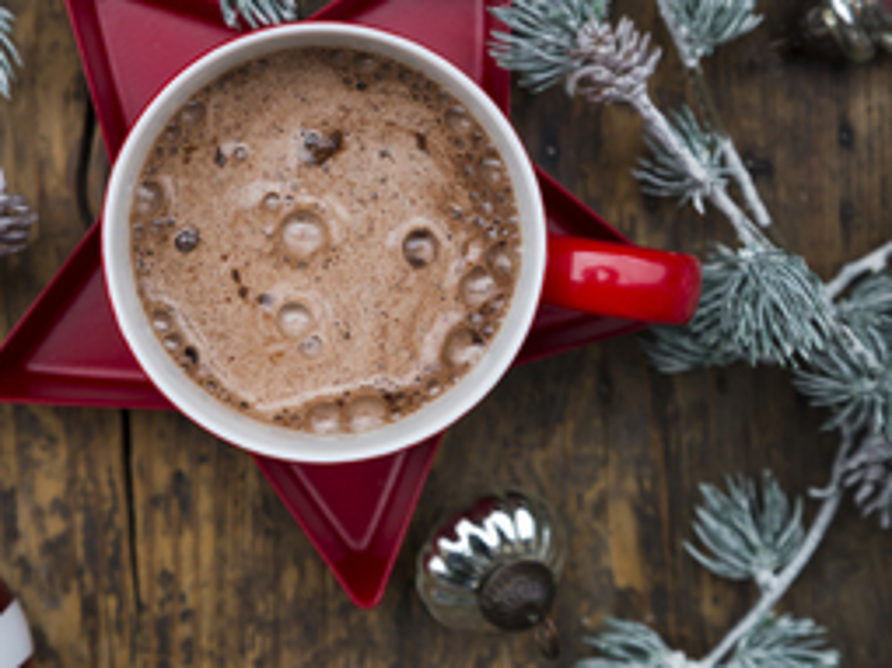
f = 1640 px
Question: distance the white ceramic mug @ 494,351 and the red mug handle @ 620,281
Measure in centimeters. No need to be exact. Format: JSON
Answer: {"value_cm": 3}

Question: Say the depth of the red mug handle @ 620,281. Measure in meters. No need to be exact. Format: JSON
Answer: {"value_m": 0.32}

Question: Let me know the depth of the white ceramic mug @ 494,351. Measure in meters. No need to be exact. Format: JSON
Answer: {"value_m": 0.34}

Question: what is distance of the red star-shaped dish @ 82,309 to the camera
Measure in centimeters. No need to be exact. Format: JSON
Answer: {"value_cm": 37}

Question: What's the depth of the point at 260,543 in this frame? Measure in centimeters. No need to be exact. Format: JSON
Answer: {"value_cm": 39}

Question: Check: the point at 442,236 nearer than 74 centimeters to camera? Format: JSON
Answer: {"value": true}

